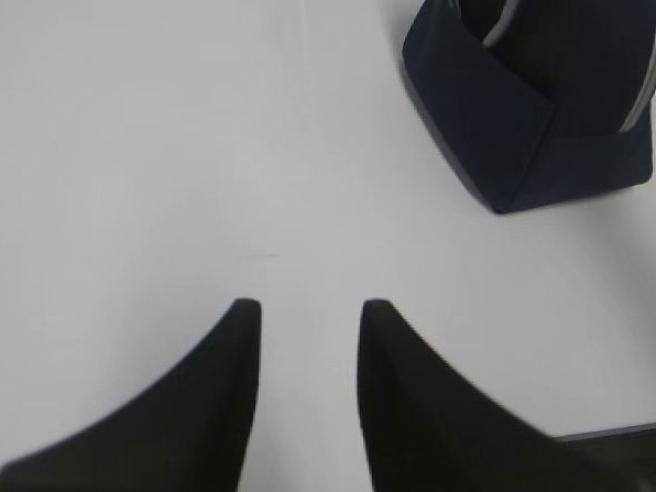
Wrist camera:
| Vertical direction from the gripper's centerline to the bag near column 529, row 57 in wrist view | Up. |
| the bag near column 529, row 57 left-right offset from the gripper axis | 153 mm right. |
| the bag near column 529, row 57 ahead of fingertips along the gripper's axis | 290 mm. |
